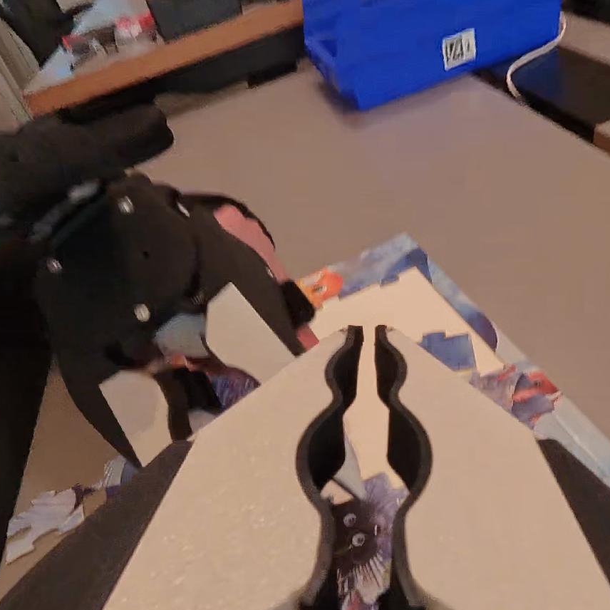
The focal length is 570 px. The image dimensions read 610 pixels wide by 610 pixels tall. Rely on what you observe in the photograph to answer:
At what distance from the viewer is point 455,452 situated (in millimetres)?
88

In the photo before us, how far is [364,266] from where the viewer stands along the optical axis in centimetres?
46.6

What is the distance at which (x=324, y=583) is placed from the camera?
0.068 m

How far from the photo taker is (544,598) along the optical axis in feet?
0.204

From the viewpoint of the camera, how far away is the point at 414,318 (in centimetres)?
39.4

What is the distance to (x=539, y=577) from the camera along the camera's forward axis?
0.065 m

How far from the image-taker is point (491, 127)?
60.1 cm

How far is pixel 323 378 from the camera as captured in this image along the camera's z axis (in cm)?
11.0
